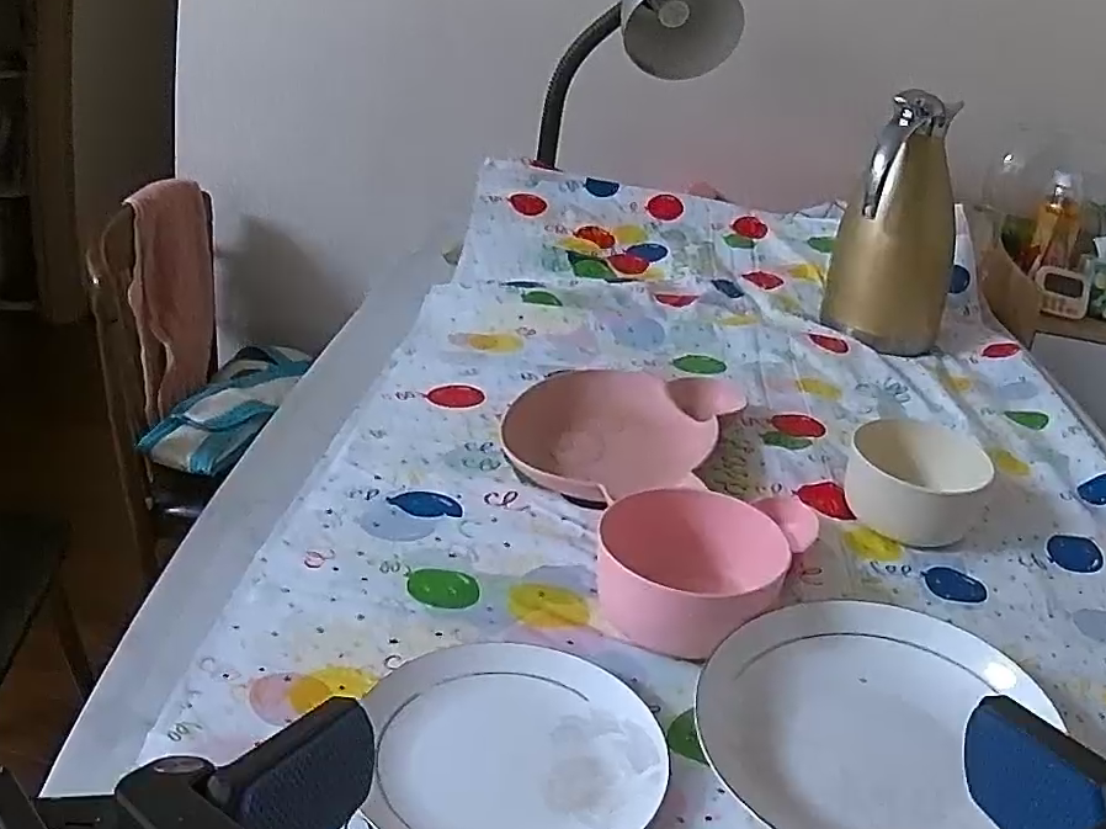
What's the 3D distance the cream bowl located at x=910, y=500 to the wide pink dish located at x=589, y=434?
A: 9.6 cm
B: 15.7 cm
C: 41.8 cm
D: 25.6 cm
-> D
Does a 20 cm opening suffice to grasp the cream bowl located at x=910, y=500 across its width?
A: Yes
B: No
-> A
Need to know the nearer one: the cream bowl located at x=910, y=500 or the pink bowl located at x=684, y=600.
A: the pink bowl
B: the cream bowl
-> A
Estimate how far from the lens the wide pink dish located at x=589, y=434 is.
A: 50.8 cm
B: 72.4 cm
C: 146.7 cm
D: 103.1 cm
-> B
